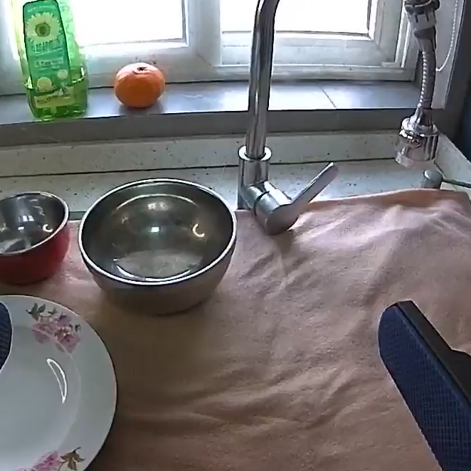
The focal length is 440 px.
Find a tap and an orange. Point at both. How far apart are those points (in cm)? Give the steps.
Tap: pixel (275, 212), depth: about 46.5 cm
Orange: pixel (141, 83), depth: about 61.5 cm
Gap across the image: about 23.5 cm
Depth gap = 61.5 - 46.5 = 15.0 cm
Total distance = sqrt(gap across the image^2 + depth gap^2) = sqrt(23.5^2 + 15.0^2) = 27.9 cm
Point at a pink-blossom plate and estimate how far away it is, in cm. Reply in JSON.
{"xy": [42, 420], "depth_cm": 29.5}
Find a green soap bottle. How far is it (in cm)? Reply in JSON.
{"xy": [54, 70], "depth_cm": 57.5}
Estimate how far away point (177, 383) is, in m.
0.334
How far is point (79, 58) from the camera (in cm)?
59.0
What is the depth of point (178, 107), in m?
0.643
